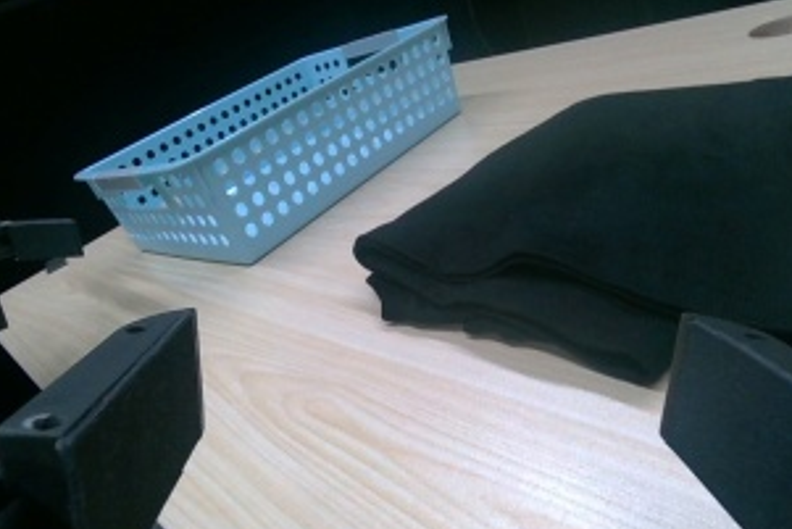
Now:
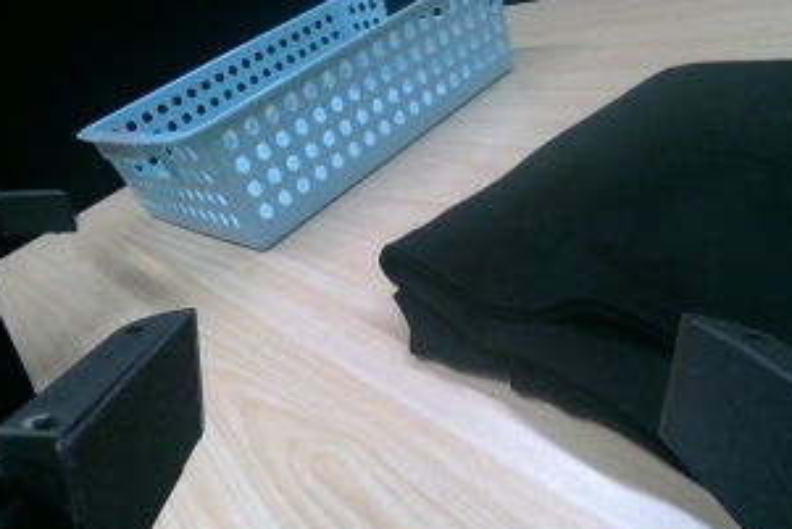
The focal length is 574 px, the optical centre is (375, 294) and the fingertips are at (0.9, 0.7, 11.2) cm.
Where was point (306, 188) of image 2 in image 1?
[286, 210]
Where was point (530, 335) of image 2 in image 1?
[476, 288]
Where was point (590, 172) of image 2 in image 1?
[519, 173]
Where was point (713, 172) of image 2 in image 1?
[612, 167]
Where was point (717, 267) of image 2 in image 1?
[616, 227]
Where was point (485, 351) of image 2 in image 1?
[442, 307]
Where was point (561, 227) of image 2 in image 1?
[498, 213]
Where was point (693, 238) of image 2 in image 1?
[599, 211]
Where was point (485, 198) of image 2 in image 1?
[438, 199]
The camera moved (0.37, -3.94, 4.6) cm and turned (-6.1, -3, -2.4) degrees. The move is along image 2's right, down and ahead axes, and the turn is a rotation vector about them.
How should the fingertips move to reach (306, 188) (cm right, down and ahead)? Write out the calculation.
Match in image 1: (286, 210)
Lens distortion: small
Corrected for the turn = (286, 210) rotated by (6.1, 3, 2.4) degrees = (320, 144)
Shift in y = 144 − 188 = -44 px
Pixels from centre = 144 − 294 = -150 px
Depth = (focal length × move down − pixels from centre × move ahead) / shift = (574 × (-3.94) − (-150) × 4.6) / (-44) = (-2261.56 − (-690)) / (-44) = -1571.56 / (-44) = 35.7 cm
Right of the camera = (x − centre x) × depth / focal length = (306 − 375) × 35.7 / 574 = -4.3 cm
Down from the camera = (y − centre y) × depth / focal length = (188 − 294) × 35.7 / 574 = -6.6 cm
From the fingertips = (right, down, depth) − fingertips = (-4.3, -6.6, 35.7) − (0.9, 0.7, 11.2) = (-5.2, -7.3, 24.5) cm
If I closed now, would that point be between the fingertips? no
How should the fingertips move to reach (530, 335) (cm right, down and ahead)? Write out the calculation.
Match in image 1: (476, 288)
Lens distortion: small
Corrected for the turn = (476, 288) rotated by (6.1, 3, 2.4) degrees = (510, 231)
Shift in y = 231 − 335 = -104 px
Pixels from centre = 231 − 294 = -63 px
Depth = (focal length × move down − pixels from centre × move ahead) / shift = (574 × (-3.94) − (-63) × 4.6) / (-104) = (-2261.56 − (-289.8)) / (-104) = -1971.76 / (-104) = 19.0 cm
Right of the camera = (x − centre x) × depth / focal length = (530 − 375) × 19.0 / 574 = 5.1 cm
Down from the camera = (y − centre y) × depth / focal length = (335 − 294) × 19.0 / 574 = 1.4 cm
From the fingertips = (right, down, depth) − fingertips = (5.1, 1.4, 19.0) − (0.9, 0.7, 11.2) = (4.2, 0.7, 7.8) cm
If I closed now, would that point be between the fingertips? no
